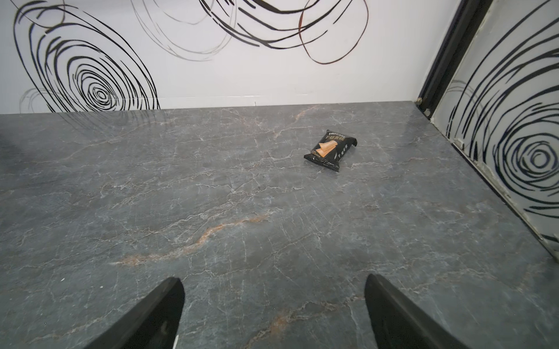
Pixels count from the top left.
### Could you figure out which of point column 318, row 47 and the black snack packet @ column 330, row 150 is farther away?
point column 318, row 47

### Find out if point column 267, row 149 is farther than 20 centimeters from the camera
(Y/N)
Y

### I'd like to know the distance between point column 66, row 222 and point column 318, row 47.
47.3 centimeters

### Determine the additional camera distance of point column 234, row 155 over point column 377, row 267.
13.0 centimeters

